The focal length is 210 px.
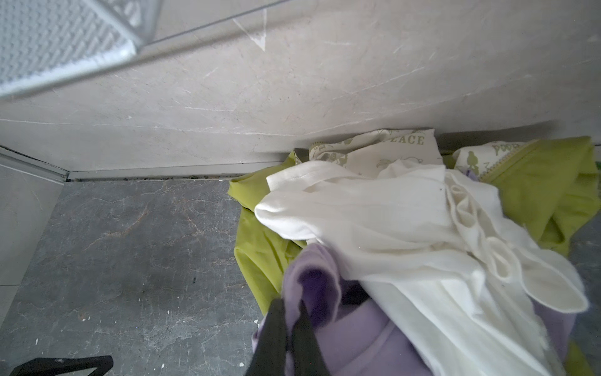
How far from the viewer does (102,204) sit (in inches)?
19.59

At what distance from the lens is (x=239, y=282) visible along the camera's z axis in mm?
330

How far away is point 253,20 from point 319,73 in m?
0.074

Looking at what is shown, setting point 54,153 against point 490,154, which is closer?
point 490,154

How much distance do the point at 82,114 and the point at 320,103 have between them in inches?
14.61

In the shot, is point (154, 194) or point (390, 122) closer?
point (390, 122)

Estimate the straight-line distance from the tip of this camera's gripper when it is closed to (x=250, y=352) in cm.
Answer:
26.3

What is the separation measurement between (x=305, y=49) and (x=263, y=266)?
0.755 ft

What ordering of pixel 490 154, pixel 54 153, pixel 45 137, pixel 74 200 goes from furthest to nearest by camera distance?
1. pixel 74 200
2. pixel 54 153
3. pixel 45 137
4. pixel 490 154

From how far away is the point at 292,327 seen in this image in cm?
7.6

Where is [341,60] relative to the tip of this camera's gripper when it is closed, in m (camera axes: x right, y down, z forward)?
(0.050, -0.161, 0.102)

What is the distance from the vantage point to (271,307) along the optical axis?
8.6cm

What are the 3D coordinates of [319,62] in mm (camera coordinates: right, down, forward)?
(29, -112, 201)

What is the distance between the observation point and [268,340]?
69mm

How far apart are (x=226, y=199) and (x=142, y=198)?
8.47 inches

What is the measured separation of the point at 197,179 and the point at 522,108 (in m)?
0.480

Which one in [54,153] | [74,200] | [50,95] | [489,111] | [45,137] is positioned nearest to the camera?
[489,111]

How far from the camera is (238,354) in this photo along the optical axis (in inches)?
11.70

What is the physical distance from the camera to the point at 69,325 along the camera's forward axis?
413mm

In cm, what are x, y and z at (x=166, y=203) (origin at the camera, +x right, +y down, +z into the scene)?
(-24.9, 2.9, 43.2)

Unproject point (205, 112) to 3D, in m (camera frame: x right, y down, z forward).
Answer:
(-0.115, -0.097, 0.291)

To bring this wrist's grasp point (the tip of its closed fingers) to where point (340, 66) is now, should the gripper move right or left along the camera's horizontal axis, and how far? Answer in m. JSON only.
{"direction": "right", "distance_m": 0.051}

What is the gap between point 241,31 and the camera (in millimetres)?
183

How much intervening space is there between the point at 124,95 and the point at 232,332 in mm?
343

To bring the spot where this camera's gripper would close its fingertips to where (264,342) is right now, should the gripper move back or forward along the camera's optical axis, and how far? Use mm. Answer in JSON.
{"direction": "back", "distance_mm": 26}

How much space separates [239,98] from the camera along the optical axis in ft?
0.845

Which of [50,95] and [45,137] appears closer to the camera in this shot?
[50,95]
